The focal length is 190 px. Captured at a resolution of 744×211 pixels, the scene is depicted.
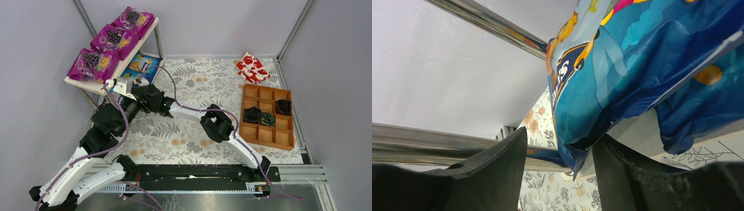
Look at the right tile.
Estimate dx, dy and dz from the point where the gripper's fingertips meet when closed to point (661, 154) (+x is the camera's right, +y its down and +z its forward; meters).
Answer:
(0.110, 0.031, 0.053)

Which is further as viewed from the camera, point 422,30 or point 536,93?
point 536,93

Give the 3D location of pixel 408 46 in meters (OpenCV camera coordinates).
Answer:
(-0.247, -0.101, 0.306)

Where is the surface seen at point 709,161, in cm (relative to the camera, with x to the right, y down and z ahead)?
(13.7, 4.9, 17.1)

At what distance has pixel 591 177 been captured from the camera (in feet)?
0.833

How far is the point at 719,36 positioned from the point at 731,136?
14.4cm

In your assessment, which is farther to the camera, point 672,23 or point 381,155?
point 381,155

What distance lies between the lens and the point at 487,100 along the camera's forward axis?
43.6 centimetres

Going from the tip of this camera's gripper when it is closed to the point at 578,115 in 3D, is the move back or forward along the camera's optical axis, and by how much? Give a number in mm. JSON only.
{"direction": "back", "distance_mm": 52}

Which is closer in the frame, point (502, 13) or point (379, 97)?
point (502, 13)

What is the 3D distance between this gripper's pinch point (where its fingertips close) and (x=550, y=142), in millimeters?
205

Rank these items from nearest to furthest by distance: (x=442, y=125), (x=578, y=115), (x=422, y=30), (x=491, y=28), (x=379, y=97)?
1. (x=578, y=115)
2. (x=491, y=28)
3. (x=422, y=30)
4. (x=379, y=97)
5. (x=442, y=125)

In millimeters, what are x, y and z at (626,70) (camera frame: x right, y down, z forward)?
(27, -15, 78)

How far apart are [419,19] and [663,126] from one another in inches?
14.13

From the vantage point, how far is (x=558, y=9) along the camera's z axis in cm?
34.7

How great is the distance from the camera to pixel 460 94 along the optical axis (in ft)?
1.316

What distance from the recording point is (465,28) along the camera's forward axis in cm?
31.7

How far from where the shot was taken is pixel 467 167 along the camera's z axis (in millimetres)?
71

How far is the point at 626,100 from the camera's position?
0.085 m

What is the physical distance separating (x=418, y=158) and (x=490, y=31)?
0.545 ft

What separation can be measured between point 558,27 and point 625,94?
1.066ft

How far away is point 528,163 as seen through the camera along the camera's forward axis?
165mm

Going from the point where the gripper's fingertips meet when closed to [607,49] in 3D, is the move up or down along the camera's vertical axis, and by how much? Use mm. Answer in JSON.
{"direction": "up", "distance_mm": 44}

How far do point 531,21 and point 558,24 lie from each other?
0.172ft

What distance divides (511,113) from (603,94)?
0.428m

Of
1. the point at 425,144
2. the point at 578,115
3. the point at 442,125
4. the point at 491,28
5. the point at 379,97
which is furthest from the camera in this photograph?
the point at 442,125

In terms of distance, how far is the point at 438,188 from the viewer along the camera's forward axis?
0.047 metres
